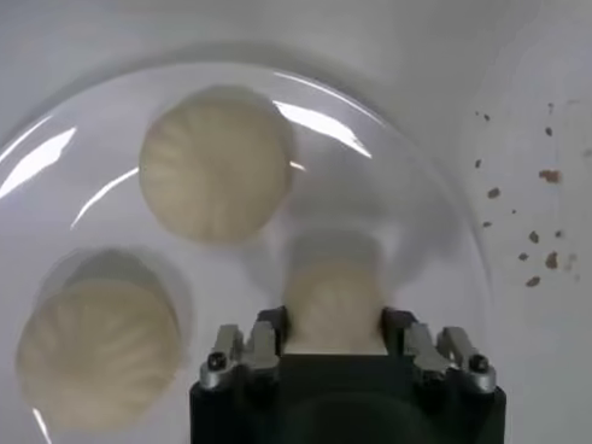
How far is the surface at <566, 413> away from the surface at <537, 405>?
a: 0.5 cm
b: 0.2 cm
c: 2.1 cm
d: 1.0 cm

c

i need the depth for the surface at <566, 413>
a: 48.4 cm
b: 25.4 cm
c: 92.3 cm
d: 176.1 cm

b

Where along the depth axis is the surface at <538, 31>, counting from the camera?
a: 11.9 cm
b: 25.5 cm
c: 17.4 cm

b

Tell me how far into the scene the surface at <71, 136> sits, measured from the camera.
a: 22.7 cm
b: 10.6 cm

a

